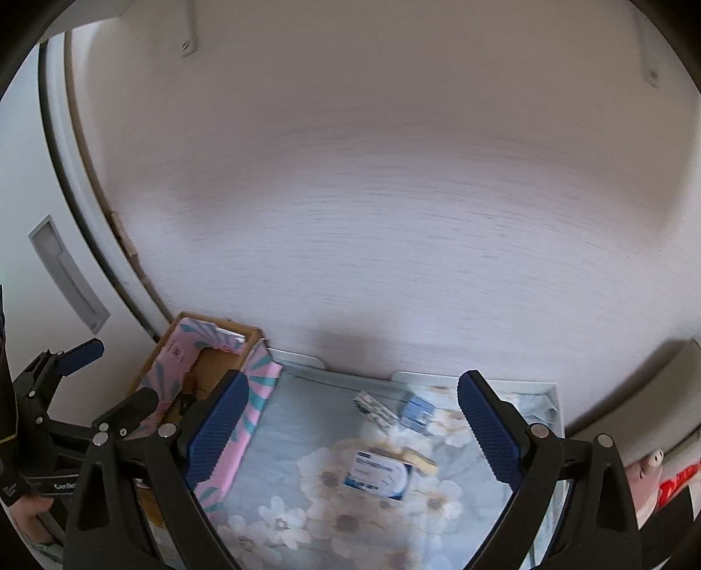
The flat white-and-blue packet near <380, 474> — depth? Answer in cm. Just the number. 30.5
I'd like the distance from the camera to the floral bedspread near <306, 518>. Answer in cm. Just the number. 26.1
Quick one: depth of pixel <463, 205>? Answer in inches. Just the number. 8.7
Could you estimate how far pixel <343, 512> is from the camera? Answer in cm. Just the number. 26.8
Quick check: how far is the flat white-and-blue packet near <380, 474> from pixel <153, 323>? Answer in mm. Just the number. 498
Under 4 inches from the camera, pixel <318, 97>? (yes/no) No.
